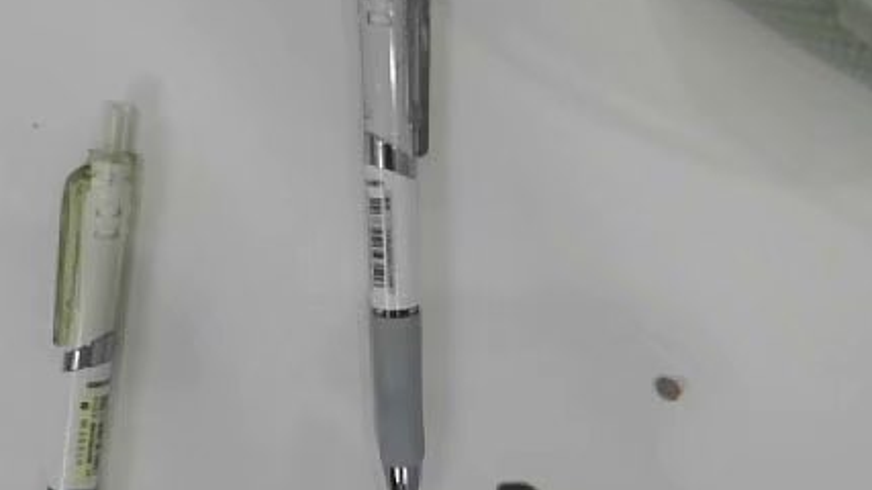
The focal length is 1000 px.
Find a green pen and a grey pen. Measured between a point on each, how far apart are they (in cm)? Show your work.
Green pen: at (92, 295), depth ≈ 23.2 cm
Grey pen: at (386, 243), depth ≈ 22.8 cm
Difference across the image ≈ 6.9 cm
Depth difference = 23.2 - 22.8 = 0.4 cm
Total distance = √(difference across the image² + depth difference²) = √(6.9² + 0.4²) = 6.9 cm
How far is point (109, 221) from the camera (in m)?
0.227
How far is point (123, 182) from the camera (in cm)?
22.7
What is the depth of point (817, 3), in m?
0.148
